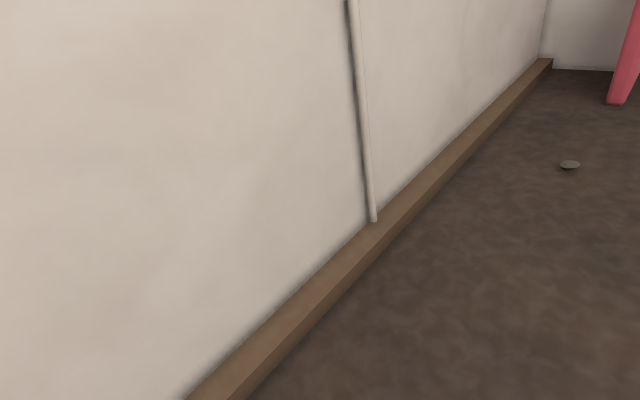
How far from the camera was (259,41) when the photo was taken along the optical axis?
2.244ft

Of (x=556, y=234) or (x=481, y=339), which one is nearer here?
(x=481, y=339)

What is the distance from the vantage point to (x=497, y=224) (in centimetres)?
113.9

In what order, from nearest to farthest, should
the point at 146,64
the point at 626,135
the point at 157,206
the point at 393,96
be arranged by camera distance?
the point at 146,64, the point at 157,206, the point at 393,96, the point at 626,135

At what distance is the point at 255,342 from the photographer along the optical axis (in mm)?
873

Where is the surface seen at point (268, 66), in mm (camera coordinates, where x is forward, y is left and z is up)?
(716, 104, 270)

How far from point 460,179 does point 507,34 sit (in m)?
0.82

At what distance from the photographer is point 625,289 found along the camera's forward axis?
880 millimetres

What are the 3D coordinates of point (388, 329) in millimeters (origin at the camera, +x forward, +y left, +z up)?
(905, -175, -331)

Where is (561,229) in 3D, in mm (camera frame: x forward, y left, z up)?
(1075, -733, -90)

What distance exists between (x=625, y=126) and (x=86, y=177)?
6.185 feet

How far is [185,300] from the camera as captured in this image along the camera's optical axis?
2.388ft

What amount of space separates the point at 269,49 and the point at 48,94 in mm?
386

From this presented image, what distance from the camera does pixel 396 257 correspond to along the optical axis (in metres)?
1.10

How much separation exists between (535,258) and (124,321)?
1.03m

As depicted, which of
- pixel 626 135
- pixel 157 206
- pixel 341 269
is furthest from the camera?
pixel 626 135

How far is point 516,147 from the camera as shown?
4.860 feet

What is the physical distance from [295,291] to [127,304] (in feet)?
1.51

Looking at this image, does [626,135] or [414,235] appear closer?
[414,235]

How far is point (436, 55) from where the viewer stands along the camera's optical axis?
1212 millimetres

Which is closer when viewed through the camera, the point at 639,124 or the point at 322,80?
the point at 322,80

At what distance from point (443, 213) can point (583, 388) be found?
2.026 feet

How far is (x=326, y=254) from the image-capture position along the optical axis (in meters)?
1.06
